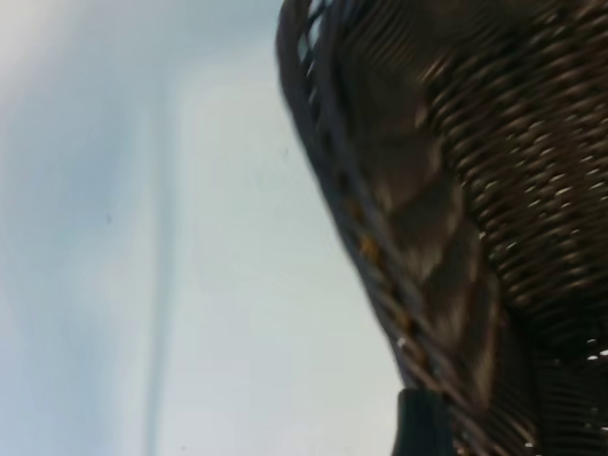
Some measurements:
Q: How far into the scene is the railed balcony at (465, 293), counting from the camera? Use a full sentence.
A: I can't answer that: there isn't a railed balcony in the photo.
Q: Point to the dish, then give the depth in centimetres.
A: The camera can't see the dish from here.
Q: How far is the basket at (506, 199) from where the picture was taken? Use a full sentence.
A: The z-distance from the camera to the basket at (506, 199) is 29 centimeters.
